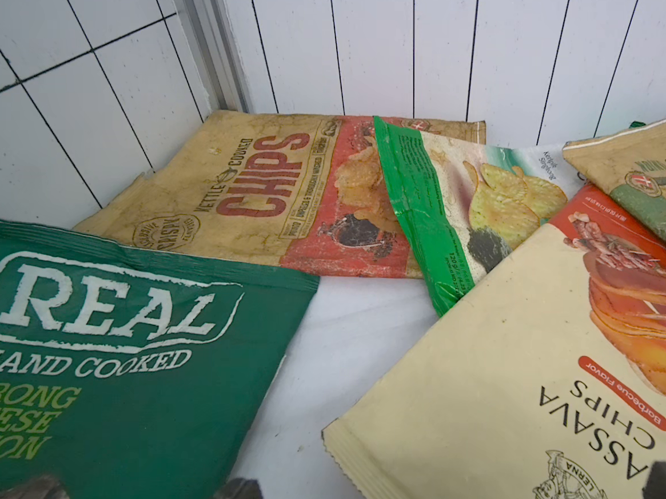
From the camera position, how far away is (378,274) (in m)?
0.255

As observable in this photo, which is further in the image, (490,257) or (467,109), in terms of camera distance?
(467,109)

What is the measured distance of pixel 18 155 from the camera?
0.313 m

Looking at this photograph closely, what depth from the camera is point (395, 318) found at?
230 mm

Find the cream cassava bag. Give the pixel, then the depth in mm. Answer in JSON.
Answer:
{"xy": [547, 402], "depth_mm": 162}

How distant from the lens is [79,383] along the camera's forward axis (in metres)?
0.218

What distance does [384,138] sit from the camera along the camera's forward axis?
0.327 meters

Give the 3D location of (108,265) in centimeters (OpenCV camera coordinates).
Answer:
(-12.8, 1.0, 27.2)

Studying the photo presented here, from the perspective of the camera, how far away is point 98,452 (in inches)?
7.51

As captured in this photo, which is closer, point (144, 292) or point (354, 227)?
point (144, 292)

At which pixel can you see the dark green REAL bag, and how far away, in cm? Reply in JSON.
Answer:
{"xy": [90, 379], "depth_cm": 21.9}

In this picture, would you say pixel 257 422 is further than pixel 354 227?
No

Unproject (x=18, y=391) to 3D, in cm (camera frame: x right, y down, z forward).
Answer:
(-13.9, 6.2, 21.7)

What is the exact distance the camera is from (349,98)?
40.0cm

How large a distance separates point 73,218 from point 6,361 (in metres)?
0.140

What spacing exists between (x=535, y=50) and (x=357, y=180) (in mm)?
202

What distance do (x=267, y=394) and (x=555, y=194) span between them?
0.883 feet

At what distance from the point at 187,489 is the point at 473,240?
19.8 centimetres

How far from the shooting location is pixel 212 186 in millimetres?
352
